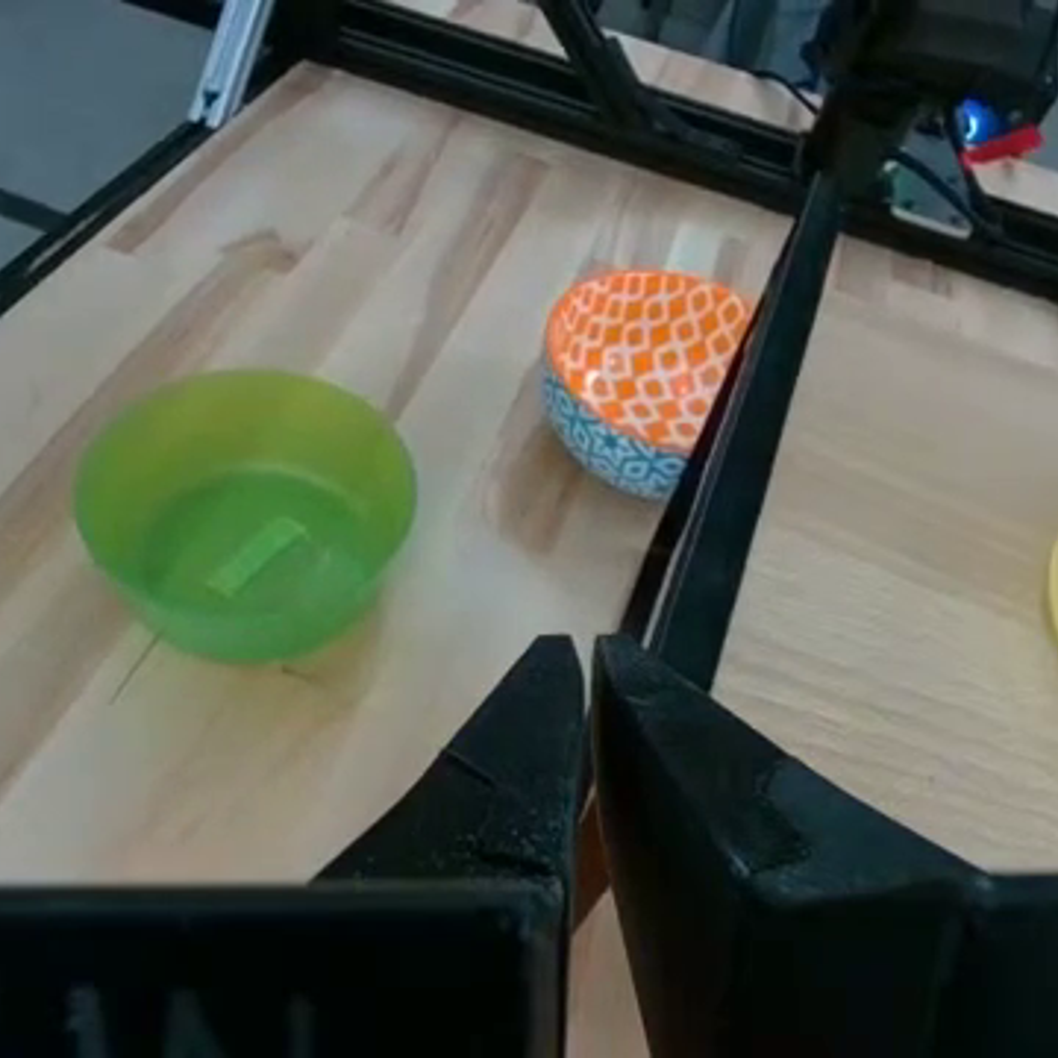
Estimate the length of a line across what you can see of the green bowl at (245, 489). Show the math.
Physical size ~ 11.8 cm
Edges: (159, 391), (351, 624)
Size in the image = sqrt((351 - 159)**2 + (624 - 391)**2) = 302 px
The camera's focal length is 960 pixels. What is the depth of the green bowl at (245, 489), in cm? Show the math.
Distance = focal length * physical size / size in the image = 960 * 11.8 / 302 = 37.5 cm
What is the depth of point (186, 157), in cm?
54.9
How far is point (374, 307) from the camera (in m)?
0.491
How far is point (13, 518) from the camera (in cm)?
37.2
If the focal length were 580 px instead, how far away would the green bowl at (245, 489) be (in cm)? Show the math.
Distance = focal length * physical size / size in the image = 580 * 11.8 / 302 = 22.7 cm
